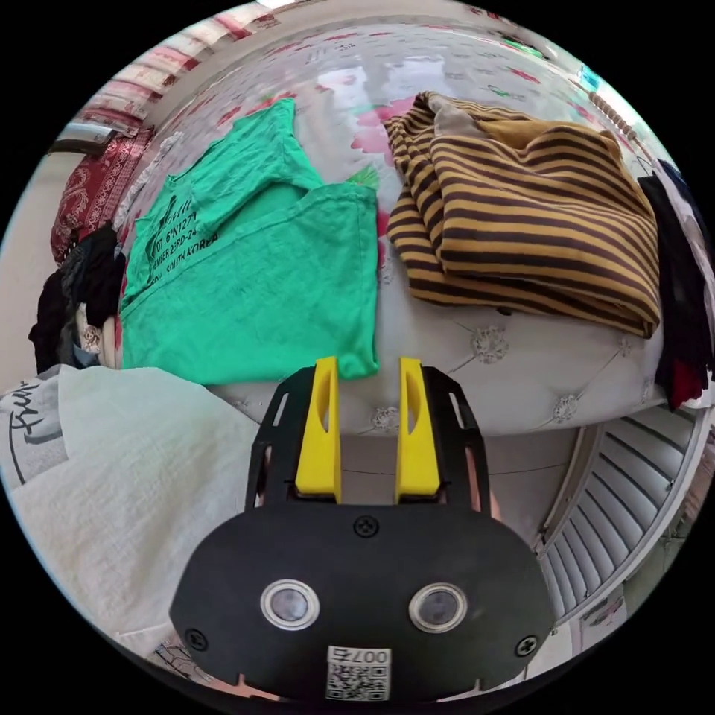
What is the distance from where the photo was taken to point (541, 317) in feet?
0.472

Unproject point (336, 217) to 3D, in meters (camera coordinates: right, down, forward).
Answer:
(-0.022, -0.146, 0.173)

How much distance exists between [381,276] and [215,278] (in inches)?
8.34

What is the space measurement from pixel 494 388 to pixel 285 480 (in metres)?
0.178

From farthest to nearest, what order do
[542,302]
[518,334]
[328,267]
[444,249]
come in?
1. [328,267]
2. [518,334]
3. [542,302]
4. [444,249]

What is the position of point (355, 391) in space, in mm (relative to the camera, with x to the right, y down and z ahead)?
(-3, 23, 197)

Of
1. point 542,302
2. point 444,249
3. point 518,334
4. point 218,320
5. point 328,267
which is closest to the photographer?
point 444,249

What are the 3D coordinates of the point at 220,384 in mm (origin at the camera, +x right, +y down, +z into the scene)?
(-179, 22, 234)

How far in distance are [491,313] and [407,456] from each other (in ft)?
0.499

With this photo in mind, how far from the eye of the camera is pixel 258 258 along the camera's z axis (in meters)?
0.202

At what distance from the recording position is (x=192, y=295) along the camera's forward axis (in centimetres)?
23.2

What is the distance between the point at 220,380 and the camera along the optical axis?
0.732 ft

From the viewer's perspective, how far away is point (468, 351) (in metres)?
0.165

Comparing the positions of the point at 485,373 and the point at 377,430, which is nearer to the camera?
the point at 485,373

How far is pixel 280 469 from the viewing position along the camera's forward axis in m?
0.064

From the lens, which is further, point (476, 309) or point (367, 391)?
point (367, 391)

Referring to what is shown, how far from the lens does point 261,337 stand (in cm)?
20.7

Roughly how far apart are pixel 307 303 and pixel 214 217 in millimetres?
205

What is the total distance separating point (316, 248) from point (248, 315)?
10.4cm

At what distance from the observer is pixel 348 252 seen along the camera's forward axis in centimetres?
17.6

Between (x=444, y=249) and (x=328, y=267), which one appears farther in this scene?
(x=328, y=267)

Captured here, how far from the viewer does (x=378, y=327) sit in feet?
0.603

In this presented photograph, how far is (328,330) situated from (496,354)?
0.153 m
